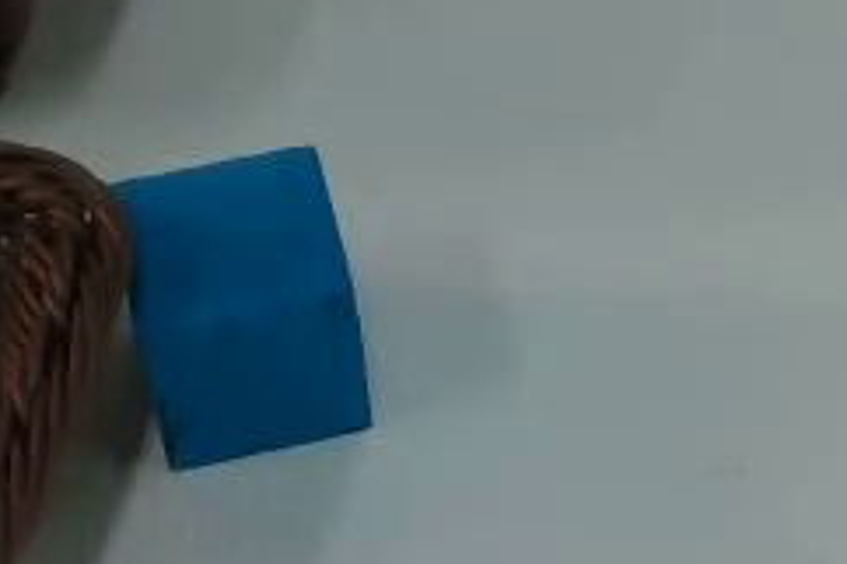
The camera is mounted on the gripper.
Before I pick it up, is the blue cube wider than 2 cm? Yes
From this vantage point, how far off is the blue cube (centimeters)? 46.6
